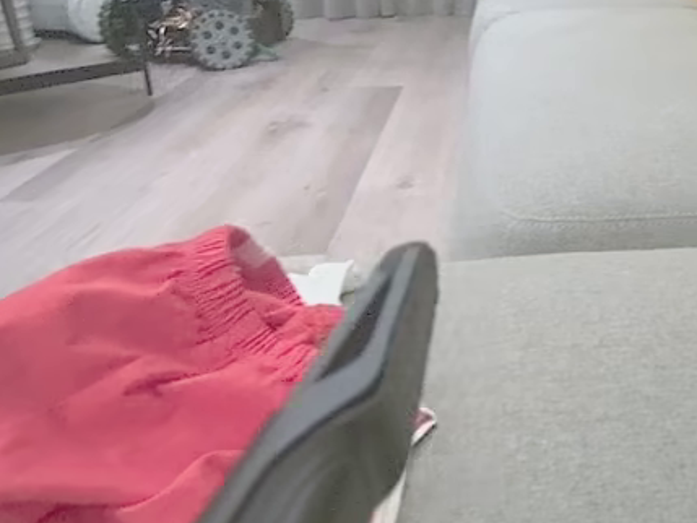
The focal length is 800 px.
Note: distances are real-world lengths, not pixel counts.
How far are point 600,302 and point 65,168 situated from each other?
5.867ft

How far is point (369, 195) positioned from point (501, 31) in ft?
1.510

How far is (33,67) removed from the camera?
10.562ft

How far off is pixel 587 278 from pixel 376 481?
42.8 centimetres

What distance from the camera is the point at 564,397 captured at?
0.375 meters

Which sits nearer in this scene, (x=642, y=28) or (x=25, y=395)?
(x=25, y=395)

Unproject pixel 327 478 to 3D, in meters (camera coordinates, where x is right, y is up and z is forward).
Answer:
(-0.001, -0.020, 0.079)

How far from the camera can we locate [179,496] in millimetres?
276

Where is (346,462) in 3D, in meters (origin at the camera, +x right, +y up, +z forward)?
(0.000, -0.019, 0.082)

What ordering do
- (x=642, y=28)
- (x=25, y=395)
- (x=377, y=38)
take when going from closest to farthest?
(x=25, y=395)
(x=642, y=28)
(x=377, y=38)

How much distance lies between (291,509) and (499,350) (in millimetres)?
359

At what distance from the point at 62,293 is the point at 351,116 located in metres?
1.992

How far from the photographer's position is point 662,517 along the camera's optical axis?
297mm

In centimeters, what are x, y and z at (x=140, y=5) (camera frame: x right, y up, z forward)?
(-72.6, 92.9, 311.6)

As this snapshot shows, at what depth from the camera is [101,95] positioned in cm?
268.9

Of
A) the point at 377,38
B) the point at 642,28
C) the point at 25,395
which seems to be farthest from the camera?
the point at 377,38

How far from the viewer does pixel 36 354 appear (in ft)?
1.013

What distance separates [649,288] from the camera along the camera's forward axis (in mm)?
467

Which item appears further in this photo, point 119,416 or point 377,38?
point 377,38

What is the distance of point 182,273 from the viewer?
34.2 centimetres

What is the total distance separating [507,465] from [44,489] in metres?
0.168

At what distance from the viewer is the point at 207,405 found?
31.5 centimetres
